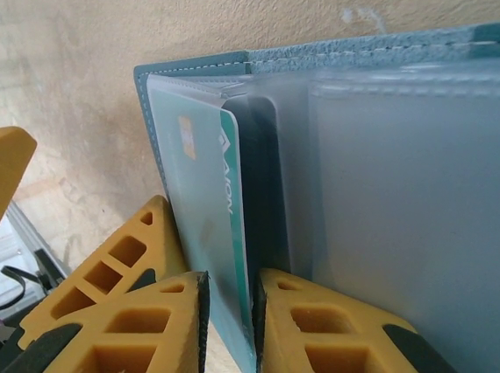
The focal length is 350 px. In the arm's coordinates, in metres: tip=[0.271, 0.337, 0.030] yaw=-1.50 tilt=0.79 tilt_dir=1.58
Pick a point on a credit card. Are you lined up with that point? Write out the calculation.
Credit card: pixel (210, 207)
Where the gripper would land if lowered straight down: (231, 285)
Offset right in the image ~ -0.007 m
Offset up in the image ~ 0.022 m
Image right, in the arm's axes = (cos(yaw), sin(yaw)) = (cos(-1.50), sin(-1.50)) = (0.071, -0.997)
Image up, in the arm's axes = (-sin(yaw), cos(yaw)) = (0.997, 0.071)
Move = offset right * image right + offset up * image up = -0.007 * (0.071, -0.997) + 0.022 * (0.997, 0.071) = (0.021, 0.009) m
Goal = tip + move = (0.271, 0.337) + (0.021, 0.009) = (0.292, 0.346) m
Distance to move = sqrt(0.021**2 + 0.009**2) = 0.023 m
Lined up (within 0.02 m)? 0.023 >= 0.02, so no
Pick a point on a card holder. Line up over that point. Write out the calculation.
Card holder: pixel (372, 50)
Where the gripper would land if lowered straight down: (231, 285)
Offset right in the image ~ 0.022 m
Offset up in the image ~ 0.063 m
Image right, in the arm's axes = (cos(yaw), sin(yaw)) = (cos(-1.50), sin(-1.50)) = (0.071, -0.997)
Image up, in the arm's axes = (-sin(yaw), cos(yaw)) = (0.997, 0.071)
Move = offset right * image right + offset up * image up = 0.022 * (0.071, -0.997) + 0.063 * (0.997, 0.071) = (0.064, -0.017) m
Goal = tip + move = (0.271, 0.337) + (0.064, -0.017) = (0.335, 0.320) m
Distance to move = sqrt(0.064**2 + (-0.017)**2) = 0.066 m
Lined up before moving (within 0.02 m)? 0.066 >= 0.02, so no
